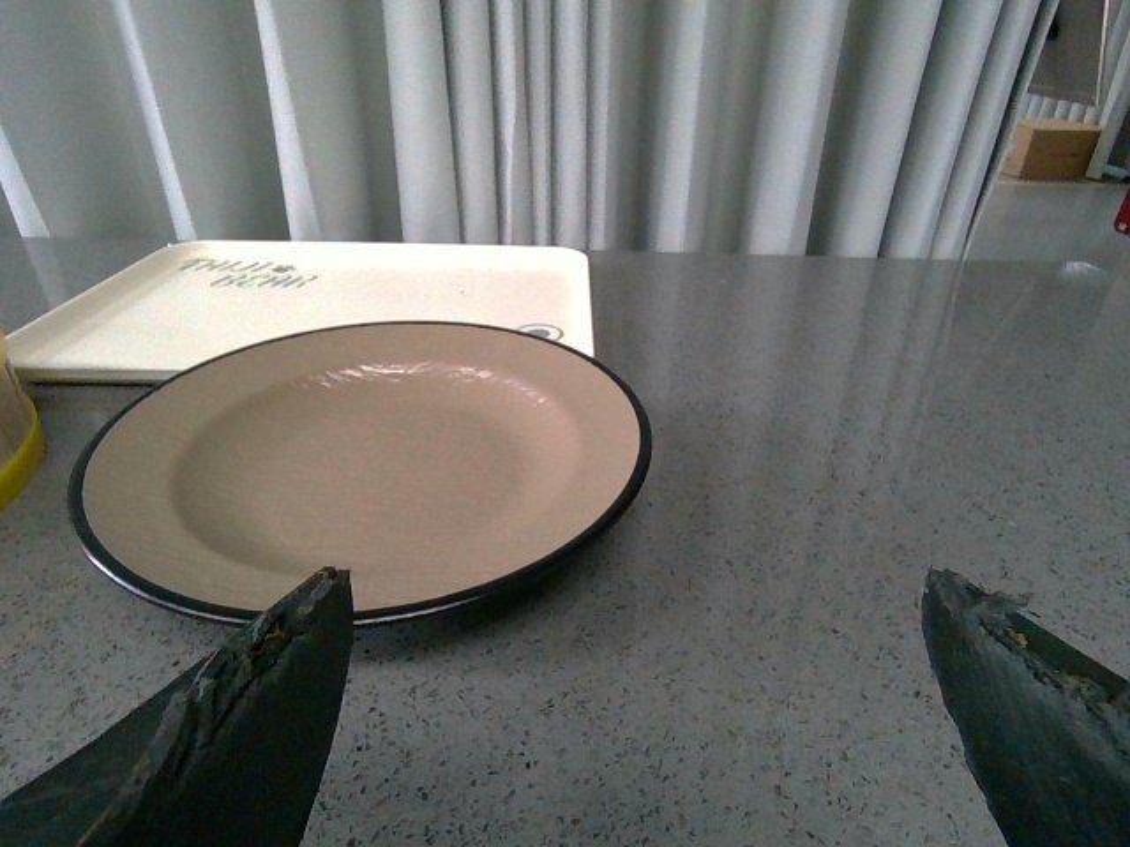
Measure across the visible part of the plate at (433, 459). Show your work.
Real size ≈ 21.1 cm
Edge pixels: (75, 472), (645, 472)
Size in the image = 645 - 75 = 570 px
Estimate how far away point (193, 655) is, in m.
0.249
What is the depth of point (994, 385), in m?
0.454
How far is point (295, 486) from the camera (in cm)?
31.0
